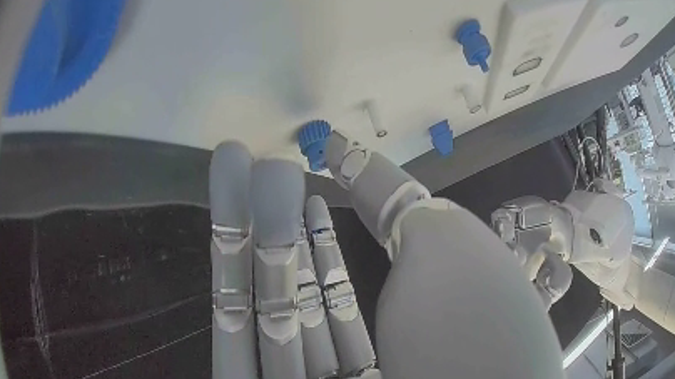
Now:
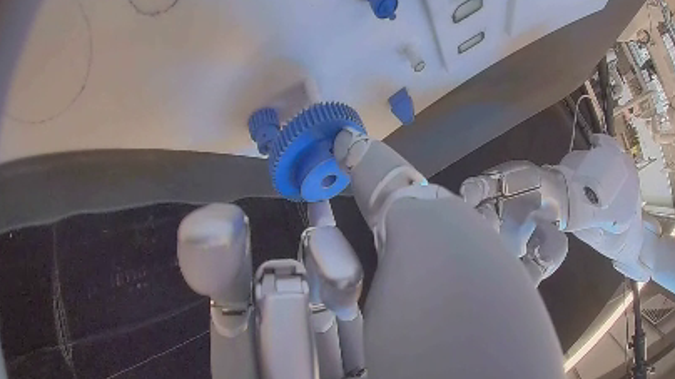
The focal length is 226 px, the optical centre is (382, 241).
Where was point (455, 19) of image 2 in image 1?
[515, 72]
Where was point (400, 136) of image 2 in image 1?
[428, 160]
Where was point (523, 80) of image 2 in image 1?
[538, 121]
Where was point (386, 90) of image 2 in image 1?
[430, 120]
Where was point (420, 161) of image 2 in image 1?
[431, 180]
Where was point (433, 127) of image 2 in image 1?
[452, 154]
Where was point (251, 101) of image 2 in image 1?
[310, 111]
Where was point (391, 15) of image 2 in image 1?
[483, 64]
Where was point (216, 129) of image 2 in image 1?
[262, 134]
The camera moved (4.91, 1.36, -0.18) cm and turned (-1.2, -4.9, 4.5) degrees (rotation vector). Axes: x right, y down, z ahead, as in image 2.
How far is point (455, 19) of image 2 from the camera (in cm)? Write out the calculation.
Match in image 1: (515, 72)
Lens distortion: too large to triangulate
Depth ~ 12.2 cm
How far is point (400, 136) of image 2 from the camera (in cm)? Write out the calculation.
Match in image 1: (428, 160)
Lens distortion: too large to triangulate
Depth ~ 29.5 cm
